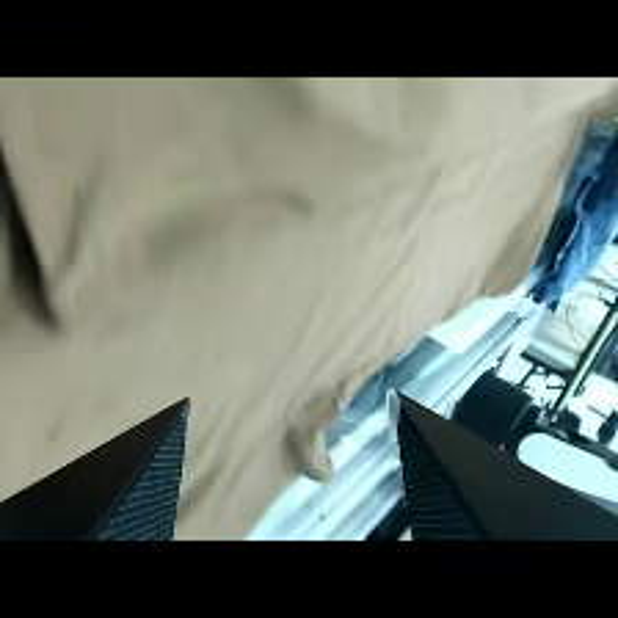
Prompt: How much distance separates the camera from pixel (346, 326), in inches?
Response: 17.0 in

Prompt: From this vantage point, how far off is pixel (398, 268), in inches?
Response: 17.6 in

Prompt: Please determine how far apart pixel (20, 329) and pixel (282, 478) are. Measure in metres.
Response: 0.307 m

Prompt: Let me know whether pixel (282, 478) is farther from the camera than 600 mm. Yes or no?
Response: No

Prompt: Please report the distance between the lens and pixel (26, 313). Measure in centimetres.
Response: 21.4 cm

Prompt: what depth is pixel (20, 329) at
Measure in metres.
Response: 0.217 m

